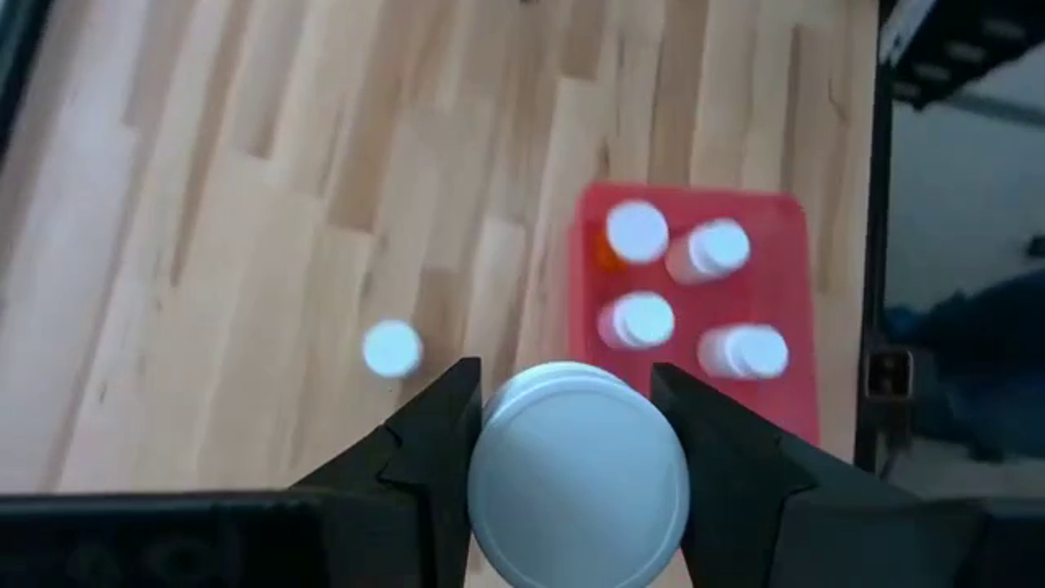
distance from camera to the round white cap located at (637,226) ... 16 inches
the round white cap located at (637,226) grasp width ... 2 inches
